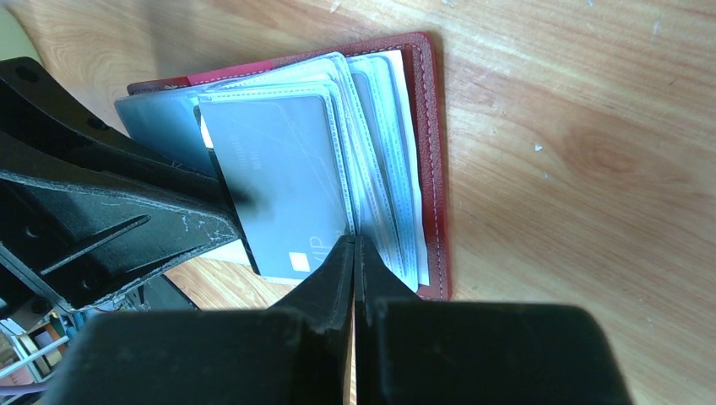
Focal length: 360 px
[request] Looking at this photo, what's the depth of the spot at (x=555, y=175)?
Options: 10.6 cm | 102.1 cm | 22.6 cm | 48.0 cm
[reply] 10.6 cm
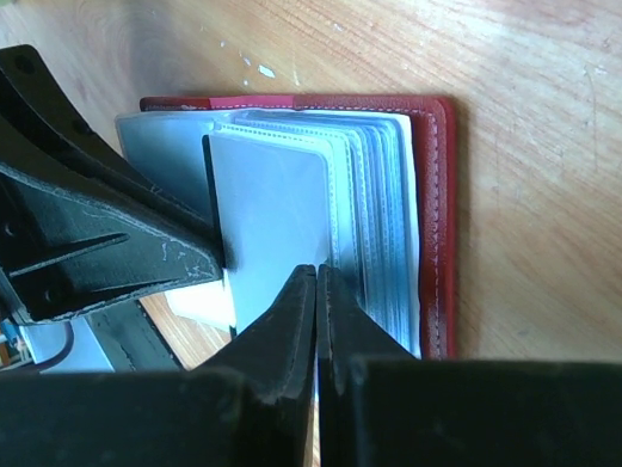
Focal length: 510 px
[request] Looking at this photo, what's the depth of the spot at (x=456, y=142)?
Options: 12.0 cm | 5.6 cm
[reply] 12.0 cm
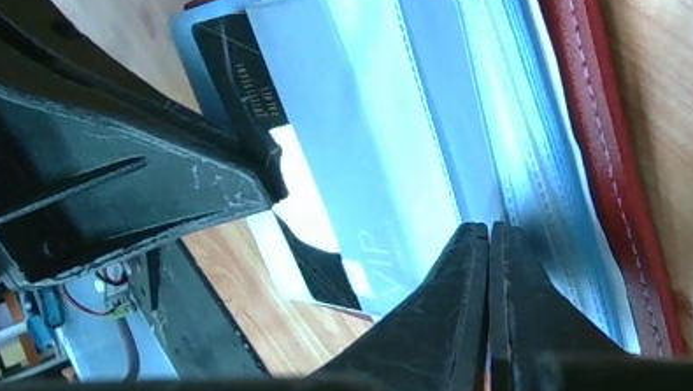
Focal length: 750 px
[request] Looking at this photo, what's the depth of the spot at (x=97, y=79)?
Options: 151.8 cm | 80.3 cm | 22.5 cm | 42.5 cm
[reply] 22.5 cm
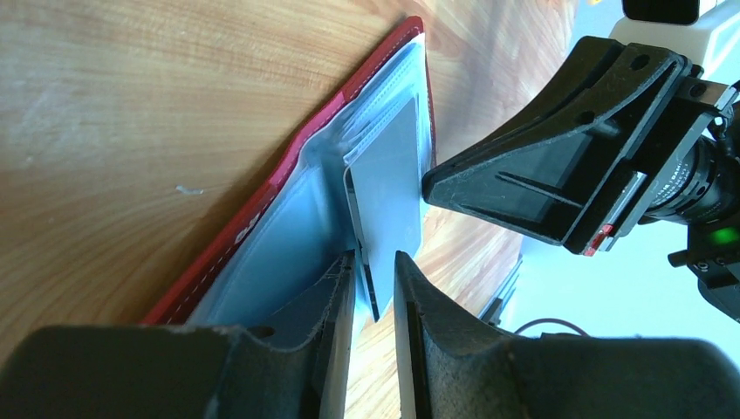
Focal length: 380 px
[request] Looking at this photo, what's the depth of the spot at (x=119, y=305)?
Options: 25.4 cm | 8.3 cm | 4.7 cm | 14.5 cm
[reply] 8.3 cm
